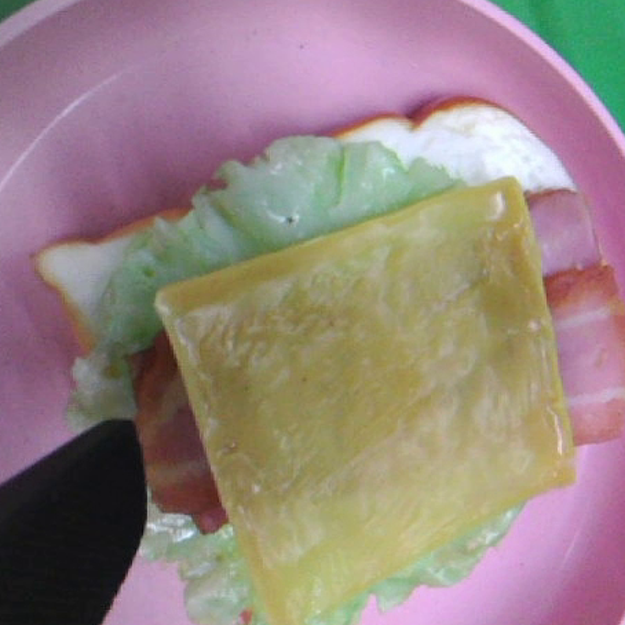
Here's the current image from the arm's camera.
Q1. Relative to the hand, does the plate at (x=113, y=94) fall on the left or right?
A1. left

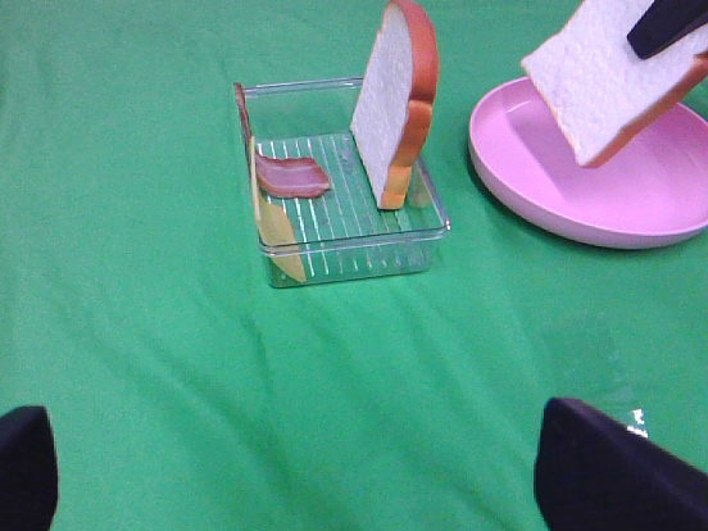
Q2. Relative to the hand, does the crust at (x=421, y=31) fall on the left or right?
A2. right

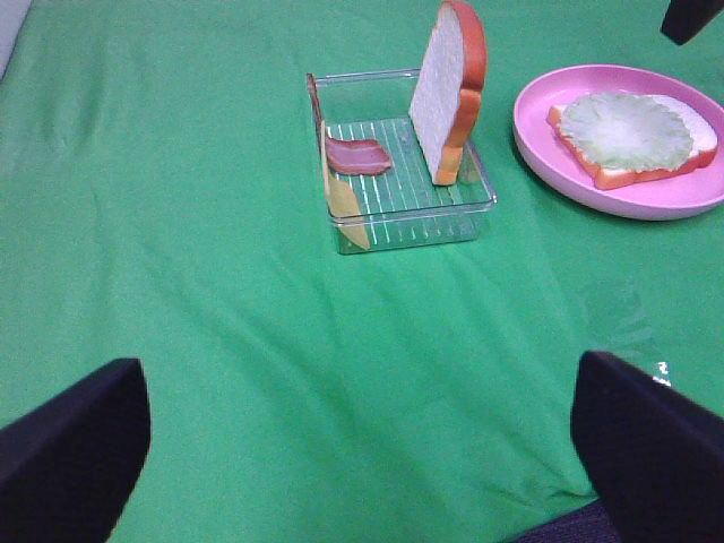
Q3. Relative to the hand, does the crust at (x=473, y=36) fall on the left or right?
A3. right

